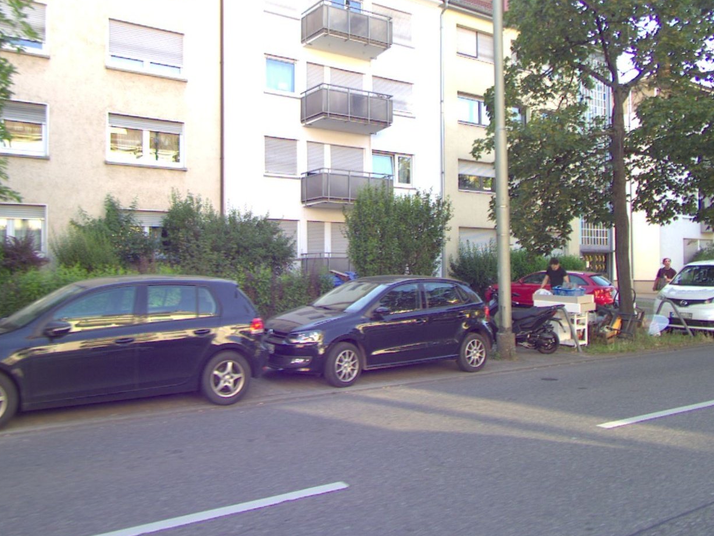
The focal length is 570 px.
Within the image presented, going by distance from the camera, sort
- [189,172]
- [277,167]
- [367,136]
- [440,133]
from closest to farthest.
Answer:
[189,172], [277,167], [367,136], [440,133]

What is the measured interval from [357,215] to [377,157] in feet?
32.1

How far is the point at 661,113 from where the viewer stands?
11260 mm

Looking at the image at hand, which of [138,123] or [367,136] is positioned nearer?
[138,123]

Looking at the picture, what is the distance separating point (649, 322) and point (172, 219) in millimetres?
11982

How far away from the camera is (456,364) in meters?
9.41

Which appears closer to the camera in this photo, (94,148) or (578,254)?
(94,148)

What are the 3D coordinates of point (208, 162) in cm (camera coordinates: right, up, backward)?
(-484, 329, -1810)

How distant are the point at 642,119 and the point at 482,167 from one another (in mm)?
14715

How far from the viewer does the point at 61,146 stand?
50.6 feet

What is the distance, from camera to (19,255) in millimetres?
13079

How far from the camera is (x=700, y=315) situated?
14351 mm

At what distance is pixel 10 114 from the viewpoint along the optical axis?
48.1ft

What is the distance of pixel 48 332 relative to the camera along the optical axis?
5543 mm

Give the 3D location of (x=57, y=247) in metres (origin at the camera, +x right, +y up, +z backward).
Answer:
(-7.78, 0.51, -14.15)

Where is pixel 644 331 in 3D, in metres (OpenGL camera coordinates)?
(6.11, -1.30, -13.11)

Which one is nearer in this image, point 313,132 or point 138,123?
point 138,123

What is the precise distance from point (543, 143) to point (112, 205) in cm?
1148

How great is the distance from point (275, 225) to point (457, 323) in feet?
27.1

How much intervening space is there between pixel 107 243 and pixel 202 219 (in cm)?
283

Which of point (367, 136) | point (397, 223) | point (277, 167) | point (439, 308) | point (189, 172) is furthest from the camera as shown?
point (367, 136)

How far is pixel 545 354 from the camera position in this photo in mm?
10690

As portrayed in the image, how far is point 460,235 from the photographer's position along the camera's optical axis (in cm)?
2498
